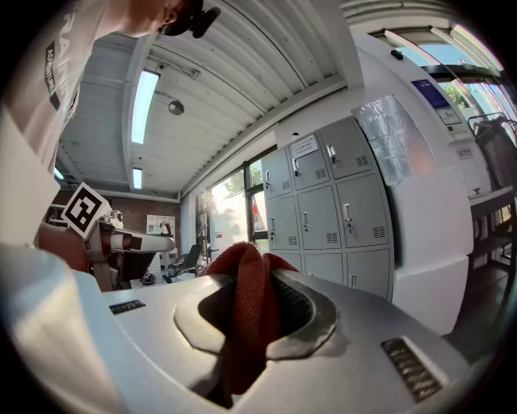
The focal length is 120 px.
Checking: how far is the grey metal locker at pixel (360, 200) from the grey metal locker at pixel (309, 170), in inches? 16.5 inches
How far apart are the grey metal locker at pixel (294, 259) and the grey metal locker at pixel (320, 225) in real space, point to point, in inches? 13.1 inches
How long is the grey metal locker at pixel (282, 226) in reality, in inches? 16.1 inches
